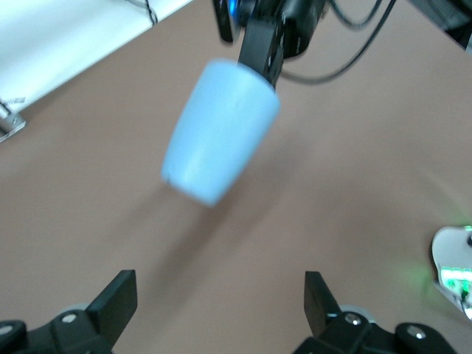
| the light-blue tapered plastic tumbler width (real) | 9 centimetres |
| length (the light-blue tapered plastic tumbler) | 15 centimetres |
